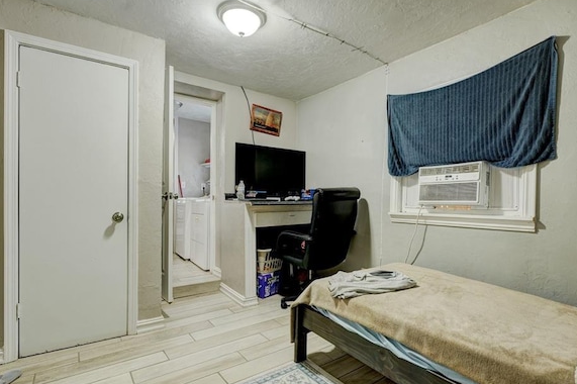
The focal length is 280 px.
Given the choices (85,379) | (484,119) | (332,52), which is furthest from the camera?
(332,52)

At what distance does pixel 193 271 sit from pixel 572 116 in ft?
12.2

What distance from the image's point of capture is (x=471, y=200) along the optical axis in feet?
6.65

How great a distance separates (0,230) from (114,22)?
1.58 meters

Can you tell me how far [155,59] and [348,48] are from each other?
158cm

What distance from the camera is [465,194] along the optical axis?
2068 millimetres

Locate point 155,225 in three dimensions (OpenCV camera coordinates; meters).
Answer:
(-1.06, 0.27, 2.27)

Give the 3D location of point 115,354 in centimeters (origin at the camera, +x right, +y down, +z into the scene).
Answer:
(-114, 107, 188)

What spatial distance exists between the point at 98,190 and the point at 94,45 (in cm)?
103

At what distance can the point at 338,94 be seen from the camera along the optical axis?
3.23 m

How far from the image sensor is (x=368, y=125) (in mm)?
2891

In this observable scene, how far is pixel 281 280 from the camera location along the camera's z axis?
303 cm

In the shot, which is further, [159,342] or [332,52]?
[332,52]

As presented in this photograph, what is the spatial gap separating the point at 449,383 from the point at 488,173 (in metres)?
1.52

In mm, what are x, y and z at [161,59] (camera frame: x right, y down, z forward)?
(-1011, -1057, 2295)

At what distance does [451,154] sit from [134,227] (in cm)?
248

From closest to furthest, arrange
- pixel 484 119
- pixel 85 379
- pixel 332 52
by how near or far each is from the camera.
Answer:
pixel 85 379
pixel 484 119
pixel 332 52

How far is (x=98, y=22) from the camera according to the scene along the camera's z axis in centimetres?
208

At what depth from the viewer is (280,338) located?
6.84 feet

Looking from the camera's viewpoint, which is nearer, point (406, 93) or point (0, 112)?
point (0, 112)

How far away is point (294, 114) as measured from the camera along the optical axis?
3.83 m

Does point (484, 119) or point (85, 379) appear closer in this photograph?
point (85, 379)

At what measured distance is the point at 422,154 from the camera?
7.82ft
